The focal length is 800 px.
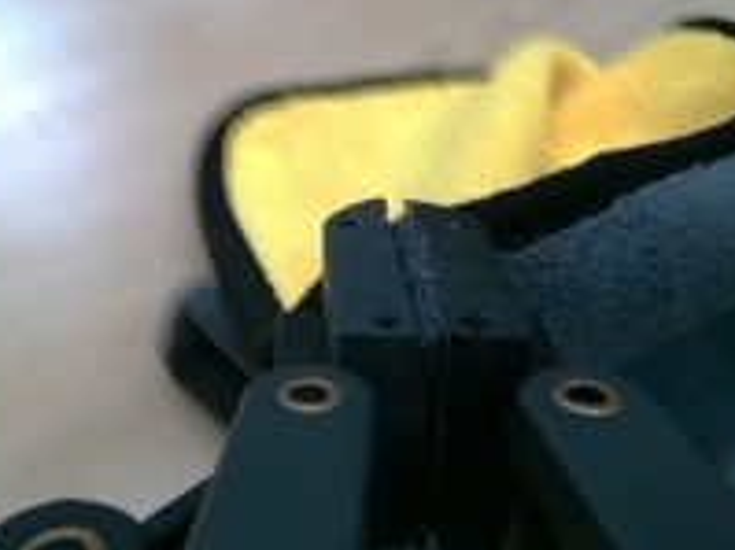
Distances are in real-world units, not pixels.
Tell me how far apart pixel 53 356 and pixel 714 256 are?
0.152m

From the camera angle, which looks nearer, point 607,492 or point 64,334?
point 607,492

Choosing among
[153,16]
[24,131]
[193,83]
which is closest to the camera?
[24,131]

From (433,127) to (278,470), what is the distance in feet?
0.656

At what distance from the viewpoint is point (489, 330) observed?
0.082 meters

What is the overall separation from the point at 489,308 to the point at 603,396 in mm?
15

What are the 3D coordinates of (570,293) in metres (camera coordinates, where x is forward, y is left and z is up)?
(0.134, -0.033, -0.003)

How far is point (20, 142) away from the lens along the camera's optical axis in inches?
9.70

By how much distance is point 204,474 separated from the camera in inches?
7.08

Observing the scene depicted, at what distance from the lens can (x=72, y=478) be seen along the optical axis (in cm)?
17.6

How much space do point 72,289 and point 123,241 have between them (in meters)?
0.021

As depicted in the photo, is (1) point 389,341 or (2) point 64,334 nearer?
(1) point 389,341

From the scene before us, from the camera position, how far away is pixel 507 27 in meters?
0.312

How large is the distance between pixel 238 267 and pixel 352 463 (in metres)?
0.150

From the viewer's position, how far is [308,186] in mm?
236

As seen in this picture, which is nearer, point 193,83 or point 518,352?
point 518,352

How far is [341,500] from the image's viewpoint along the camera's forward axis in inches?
2.41

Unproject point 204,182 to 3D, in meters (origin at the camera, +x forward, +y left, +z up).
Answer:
(0.237, 0.049, 0.028)

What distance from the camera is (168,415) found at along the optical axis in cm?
18.9

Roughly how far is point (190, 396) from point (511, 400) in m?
0.126

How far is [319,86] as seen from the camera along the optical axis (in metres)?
0.276

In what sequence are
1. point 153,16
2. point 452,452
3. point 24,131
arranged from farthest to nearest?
point 153,16 > point 24,131 > point 452,452

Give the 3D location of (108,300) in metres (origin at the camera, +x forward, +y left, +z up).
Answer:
(0.209, 0.069, -0.007)
